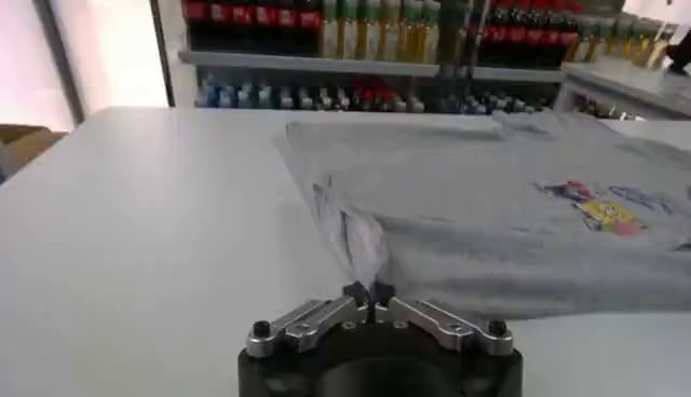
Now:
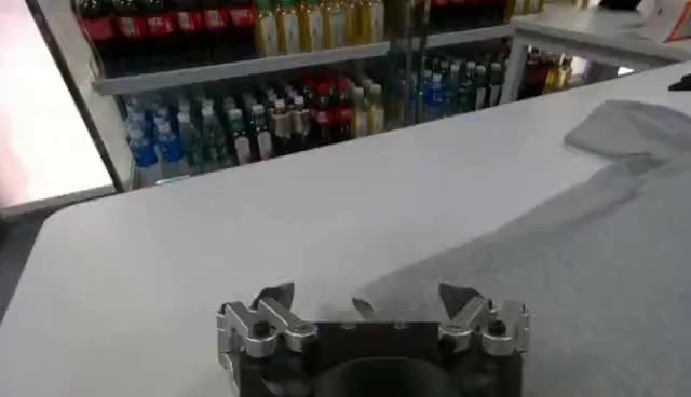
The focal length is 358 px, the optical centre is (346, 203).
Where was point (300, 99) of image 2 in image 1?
[347, 101]
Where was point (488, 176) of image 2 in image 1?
[429, 152]
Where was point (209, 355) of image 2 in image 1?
[156, 189]
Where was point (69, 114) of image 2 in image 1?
[160, 80]
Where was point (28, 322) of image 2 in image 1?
[63, 152]
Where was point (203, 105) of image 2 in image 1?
[262, 88]
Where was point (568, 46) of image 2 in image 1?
[611, 97]
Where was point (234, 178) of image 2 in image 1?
[235, 114]
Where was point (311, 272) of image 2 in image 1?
[250, 170]
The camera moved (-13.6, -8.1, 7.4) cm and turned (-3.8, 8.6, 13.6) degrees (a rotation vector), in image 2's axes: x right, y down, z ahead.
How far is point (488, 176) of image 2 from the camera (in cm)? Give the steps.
Match in image 1: (429, 152)
Lens distortion: small
Without the rotation = (429, 152) rotated by (3.8, -8.6, -13.6) degrees = (358, 117)
Disparity in x = 358 - 488 = -130 px
Pixels from centre = 358 - 346 = 12 px
Depth = (focal length * move right - pixels from centre * move ahead) / disparity = (358 * (-13.6) - 12 * 7.4) / (-130) = (-4868.8 - 88.8) / (-130) = -4957.6 / (-130) = 38.1 cm
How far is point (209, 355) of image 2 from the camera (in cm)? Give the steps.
Match in image 1: (156, 189)
Lens distortion: small
Without the rotation = (156, 189) rotated by (3.8, -8.6, -13.6) degrees = (80, 219)
Disparity in y = 219 - 355 = -136 px
Pixels from centre = 219 - 203 = 16 px
Depth = (focal length * move down - pixels from centre * move ahead) / disparity = (358 * (-8.1) - 16 * 7.4) / (-136) = (-2899.8 - 118.4) / (-136) = -3018.2 / (-136) = 22.2 cm
